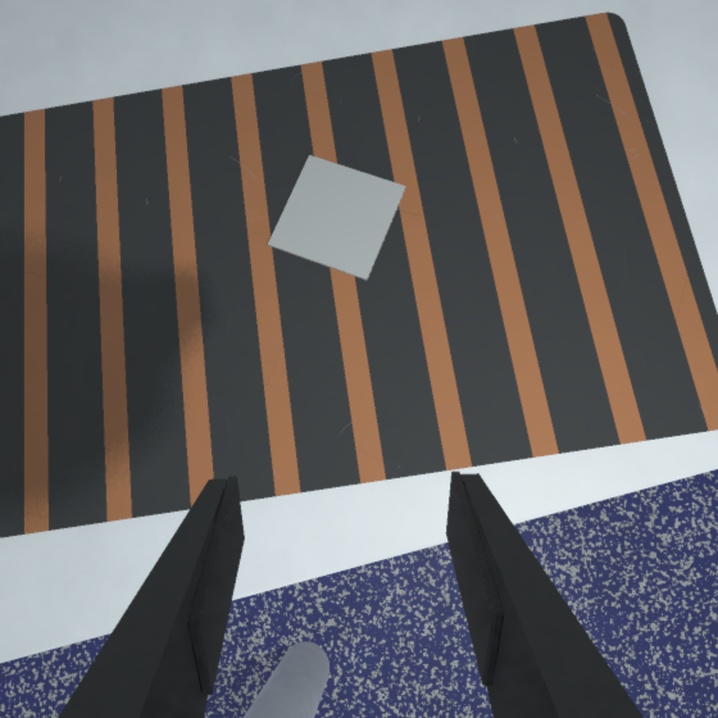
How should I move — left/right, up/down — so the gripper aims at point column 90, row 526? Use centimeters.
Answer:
left 15.0 centimetres / down 15.8 centimetres
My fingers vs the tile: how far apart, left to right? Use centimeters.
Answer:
left 0.2 centimetres
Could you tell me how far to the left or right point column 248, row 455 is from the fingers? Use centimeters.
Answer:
left 5.7 centimetres
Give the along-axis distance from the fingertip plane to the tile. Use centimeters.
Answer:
around 27.5 centimetres
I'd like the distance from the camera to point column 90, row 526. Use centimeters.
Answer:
around 32.3 centimetres
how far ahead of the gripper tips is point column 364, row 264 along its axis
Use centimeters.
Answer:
around 25.2 centimetres
